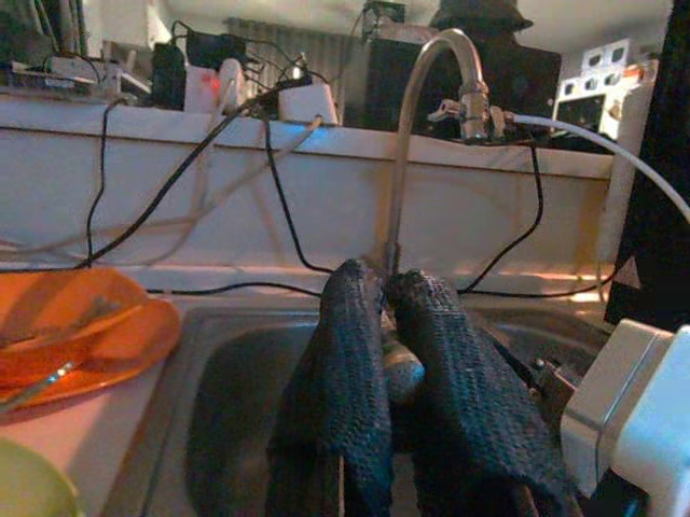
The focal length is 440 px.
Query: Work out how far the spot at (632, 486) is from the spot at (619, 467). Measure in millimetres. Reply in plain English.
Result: roughly 5 millimetres
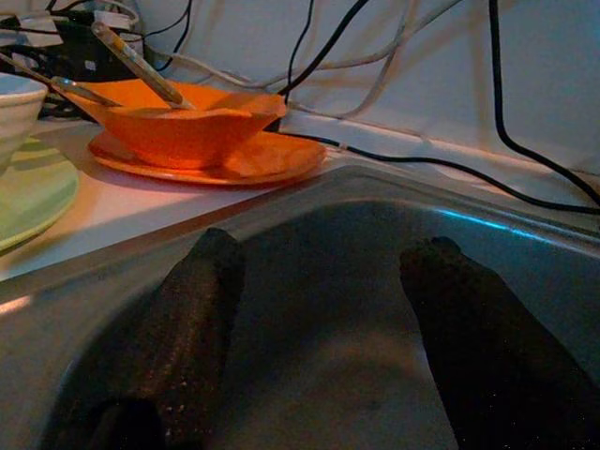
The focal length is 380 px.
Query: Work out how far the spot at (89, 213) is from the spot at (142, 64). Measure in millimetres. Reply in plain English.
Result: roughly 100 millimetres
